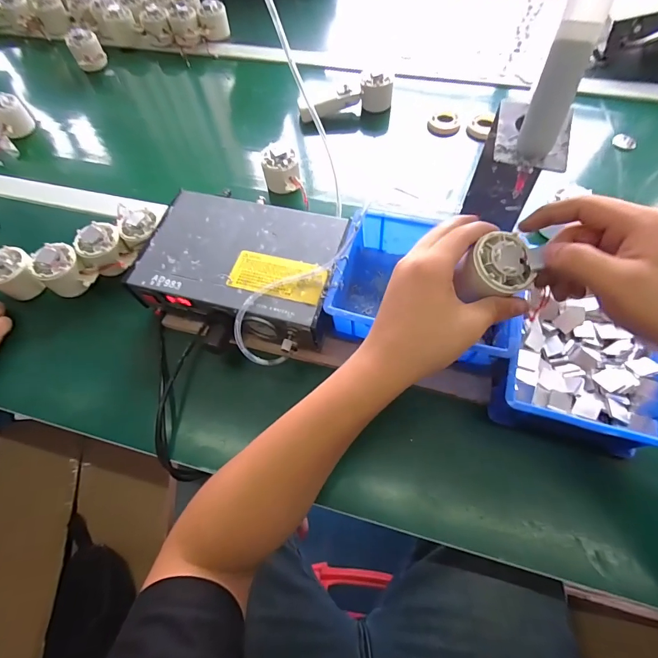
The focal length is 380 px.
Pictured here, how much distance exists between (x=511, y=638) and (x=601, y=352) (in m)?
0.343

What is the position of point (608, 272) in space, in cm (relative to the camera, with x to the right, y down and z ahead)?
(19.0, -3.9, 25.7)

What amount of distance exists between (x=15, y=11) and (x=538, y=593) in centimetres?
130.3

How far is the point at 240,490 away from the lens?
0.328 metres

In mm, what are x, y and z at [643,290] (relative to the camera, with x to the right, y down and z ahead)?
(209, -26, 251)

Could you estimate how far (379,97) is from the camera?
0.636 m

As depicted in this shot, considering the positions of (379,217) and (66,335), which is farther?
(66,335)

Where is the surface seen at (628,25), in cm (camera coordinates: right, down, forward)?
(48.8, -49.6, 62.1)

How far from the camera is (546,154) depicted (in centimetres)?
27.1

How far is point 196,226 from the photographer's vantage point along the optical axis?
451mm

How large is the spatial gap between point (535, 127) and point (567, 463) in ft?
1.267

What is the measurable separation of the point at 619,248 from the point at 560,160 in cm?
7.8

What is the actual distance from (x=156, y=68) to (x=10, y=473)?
903 millimetres

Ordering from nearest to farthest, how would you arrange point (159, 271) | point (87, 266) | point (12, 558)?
point (159, 271) → point (87, 266) → point (12, 558)

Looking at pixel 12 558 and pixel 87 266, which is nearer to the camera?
pixel 87 266

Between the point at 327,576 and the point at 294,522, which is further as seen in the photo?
the point at 327,576

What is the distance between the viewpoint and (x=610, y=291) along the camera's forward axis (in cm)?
26.2

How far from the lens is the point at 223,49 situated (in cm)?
71.8

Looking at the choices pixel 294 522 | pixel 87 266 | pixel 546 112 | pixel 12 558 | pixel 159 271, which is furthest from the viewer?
pixel 12 558

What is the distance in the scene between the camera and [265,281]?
0.412m

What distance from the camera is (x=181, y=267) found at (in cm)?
42.8

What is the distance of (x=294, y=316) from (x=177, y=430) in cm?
19.3

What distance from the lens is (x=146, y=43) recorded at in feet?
2.424
